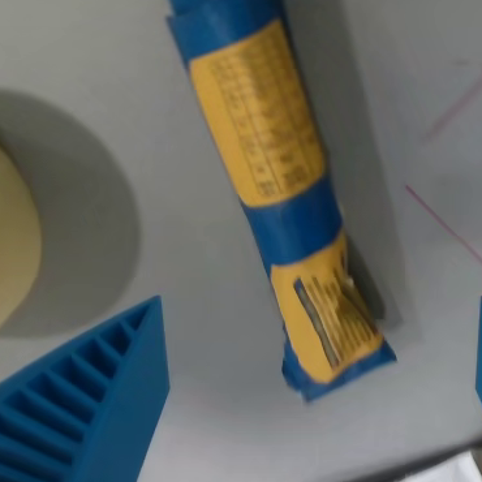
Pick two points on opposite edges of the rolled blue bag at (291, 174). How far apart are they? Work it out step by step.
Actual span ≈ 3.1 cm
Opposite edges: (236, 193), (327, 163)
Apparent span = √((327 − 236)² + (193 − 163)²) = 96 px
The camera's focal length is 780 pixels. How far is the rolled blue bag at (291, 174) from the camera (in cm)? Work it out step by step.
Depth = focal length × actual span / apparent span = 780 × 3.1 / 96 = 25.2 cm
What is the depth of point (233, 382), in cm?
31.9
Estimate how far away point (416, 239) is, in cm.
29.2
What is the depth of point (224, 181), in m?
0.284
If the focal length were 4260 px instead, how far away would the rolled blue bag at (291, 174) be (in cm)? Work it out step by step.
Depth = focal length × actual span / apparent span = 4260 × 3.1 / 96 = 137.6 cm
